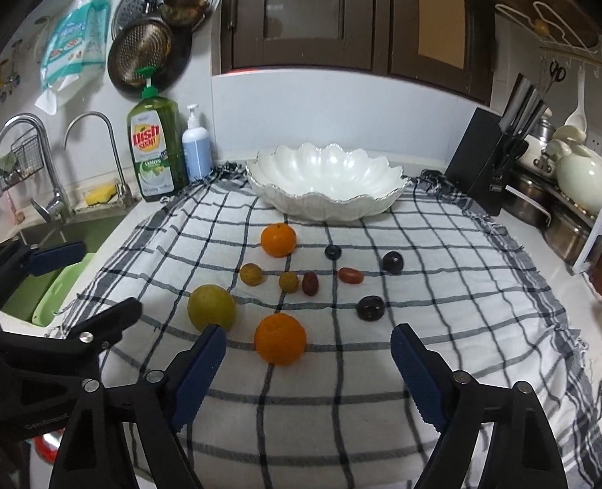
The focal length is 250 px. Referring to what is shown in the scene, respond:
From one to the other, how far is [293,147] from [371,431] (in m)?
0.554

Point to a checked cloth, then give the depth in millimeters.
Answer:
[385,382], 182 millimeters

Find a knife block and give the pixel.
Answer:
(489,162)

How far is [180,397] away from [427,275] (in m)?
0.310

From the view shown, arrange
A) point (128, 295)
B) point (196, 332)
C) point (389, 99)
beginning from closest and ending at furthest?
point (196, 332) < point (128, 295) < point (389, 99)

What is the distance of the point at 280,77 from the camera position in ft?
1.470

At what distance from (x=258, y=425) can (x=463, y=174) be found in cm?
61.4

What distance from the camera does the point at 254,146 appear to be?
0.542 m

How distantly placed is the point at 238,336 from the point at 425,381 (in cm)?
19.0

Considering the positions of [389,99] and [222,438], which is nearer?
[222,438]

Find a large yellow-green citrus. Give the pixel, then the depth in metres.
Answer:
(211, 308), 0.206 metres

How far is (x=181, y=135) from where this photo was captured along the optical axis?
0.452 meters

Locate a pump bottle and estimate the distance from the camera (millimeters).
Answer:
[197,150], 462 millimeters

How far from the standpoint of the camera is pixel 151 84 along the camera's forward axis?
368 mm

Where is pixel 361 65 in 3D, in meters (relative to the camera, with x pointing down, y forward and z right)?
(-0.448, 0.484, 0.145)

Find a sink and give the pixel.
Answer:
(64, 238)

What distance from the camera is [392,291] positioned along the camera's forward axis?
0.271 metres

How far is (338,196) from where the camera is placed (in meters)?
0.457

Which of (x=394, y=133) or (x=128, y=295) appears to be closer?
(x=128, y=295)

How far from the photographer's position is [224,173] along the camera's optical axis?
523 mm

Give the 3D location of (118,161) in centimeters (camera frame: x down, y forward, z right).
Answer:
(-19.5, 42.9, -41.7)

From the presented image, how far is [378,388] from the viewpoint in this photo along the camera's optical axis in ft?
0.584

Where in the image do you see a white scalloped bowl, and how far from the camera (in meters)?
(325, 206), 0.330 meters
